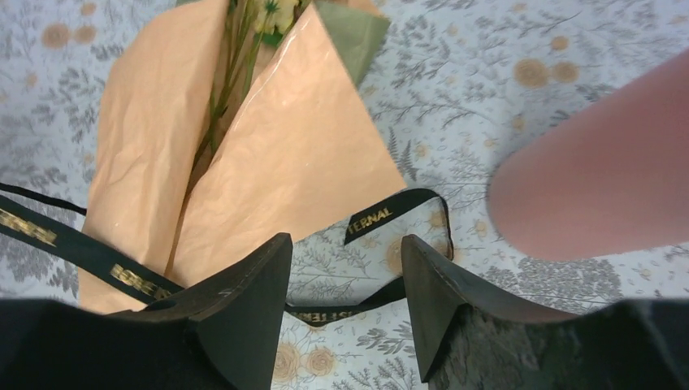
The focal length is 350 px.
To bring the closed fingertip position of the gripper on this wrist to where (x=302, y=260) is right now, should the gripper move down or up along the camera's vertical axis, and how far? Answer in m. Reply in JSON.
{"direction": "down", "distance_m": 0.049}

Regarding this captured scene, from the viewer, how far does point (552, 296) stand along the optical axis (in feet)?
1.197

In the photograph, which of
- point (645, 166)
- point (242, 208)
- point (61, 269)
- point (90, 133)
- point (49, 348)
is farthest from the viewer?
point (90, 133)

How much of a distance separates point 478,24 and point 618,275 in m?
0.328

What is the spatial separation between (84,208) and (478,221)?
0.455 metres

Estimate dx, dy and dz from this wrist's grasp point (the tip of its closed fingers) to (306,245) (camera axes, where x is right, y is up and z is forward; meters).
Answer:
(-0.045, -0.033, 0.239)

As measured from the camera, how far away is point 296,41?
1.095 ft

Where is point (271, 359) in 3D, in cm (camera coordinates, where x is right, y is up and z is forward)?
(-2.4, -5.1, 11.2)

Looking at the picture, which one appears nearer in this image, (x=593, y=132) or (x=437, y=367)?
(x=437, y=367)

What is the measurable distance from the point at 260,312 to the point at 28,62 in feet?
1.863

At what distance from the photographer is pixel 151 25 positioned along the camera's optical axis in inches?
12.40

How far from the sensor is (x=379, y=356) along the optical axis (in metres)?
0.362

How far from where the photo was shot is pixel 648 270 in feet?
1.197

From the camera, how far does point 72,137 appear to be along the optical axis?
1.409 feet

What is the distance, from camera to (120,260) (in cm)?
28.4

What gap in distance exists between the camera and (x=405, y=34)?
43.4 cm

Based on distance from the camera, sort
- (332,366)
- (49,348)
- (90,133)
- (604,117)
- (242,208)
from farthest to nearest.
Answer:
(90,133) → (332,366) → (242,208) → (604,117) → (49,348)

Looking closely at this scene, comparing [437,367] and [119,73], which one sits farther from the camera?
[119,73]

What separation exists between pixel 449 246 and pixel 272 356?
29.7 cm

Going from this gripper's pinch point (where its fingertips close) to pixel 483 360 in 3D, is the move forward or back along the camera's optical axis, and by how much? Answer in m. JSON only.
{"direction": "back", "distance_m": 0.087}

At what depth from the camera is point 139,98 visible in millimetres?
307

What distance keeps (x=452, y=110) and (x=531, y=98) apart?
3.69 inches

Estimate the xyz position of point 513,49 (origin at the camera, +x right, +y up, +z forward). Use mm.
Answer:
(201, 181, 423)

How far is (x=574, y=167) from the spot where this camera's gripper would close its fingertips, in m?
0.186

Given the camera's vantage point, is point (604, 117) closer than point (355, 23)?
Yes

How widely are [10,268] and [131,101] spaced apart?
0.273 meters

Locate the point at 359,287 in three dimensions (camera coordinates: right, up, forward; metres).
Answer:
(0.012, -0.095, 0.377)
